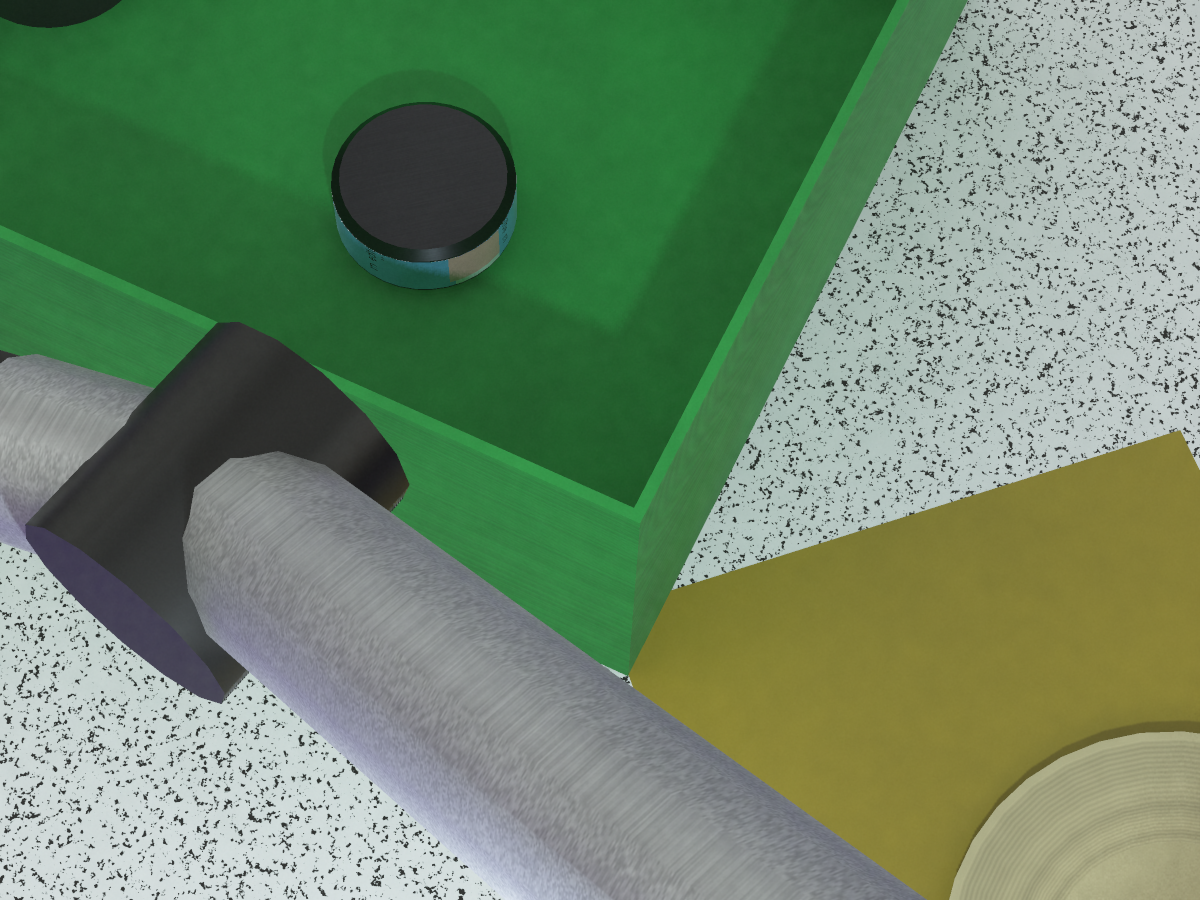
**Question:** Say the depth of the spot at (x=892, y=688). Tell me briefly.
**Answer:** Looks like 42.1 in.

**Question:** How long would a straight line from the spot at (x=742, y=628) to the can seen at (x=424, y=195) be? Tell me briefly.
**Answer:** Close to 9.6 in.

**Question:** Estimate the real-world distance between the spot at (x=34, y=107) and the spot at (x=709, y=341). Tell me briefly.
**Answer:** It's about 13.5 in.

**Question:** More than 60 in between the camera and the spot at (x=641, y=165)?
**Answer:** no

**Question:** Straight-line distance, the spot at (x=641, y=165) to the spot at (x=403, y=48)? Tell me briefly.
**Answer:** Somewhere around 5.2 in.

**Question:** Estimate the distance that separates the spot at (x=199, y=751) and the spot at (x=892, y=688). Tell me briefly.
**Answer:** Somewhere around 11.8 in.

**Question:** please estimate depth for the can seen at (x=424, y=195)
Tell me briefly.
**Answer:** 44.3 in or so.

